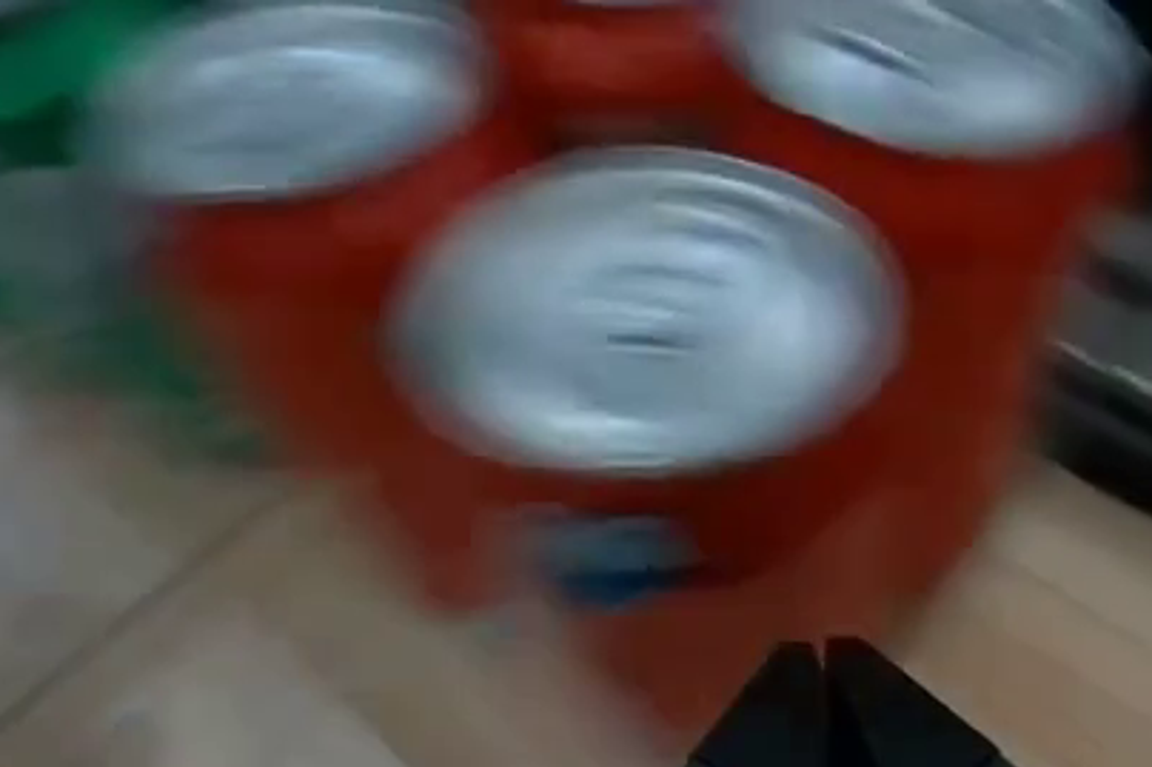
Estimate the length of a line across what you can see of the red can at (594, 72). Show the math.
True size ≈ 3.7 cm
Opposite edges: (506, 72), (731, 72)
Apparent size = 731 - 506 = 225 px
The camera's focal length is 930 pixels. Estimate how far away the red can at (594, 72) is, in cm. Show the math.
Distance from the camera = focal length · true size / apparent size = 930 · 3.7 / 225 = 15.3 cm
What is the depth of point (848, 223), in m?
0.123
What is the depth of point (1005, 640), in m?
0.220
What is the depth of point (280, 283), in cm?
13.7
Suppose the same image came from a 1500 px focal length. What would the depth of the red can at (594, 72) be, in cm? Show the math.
Distance from the camera = focal length · true size / apparent size = 1500 · 3.7 / 225 = 24.7 cm
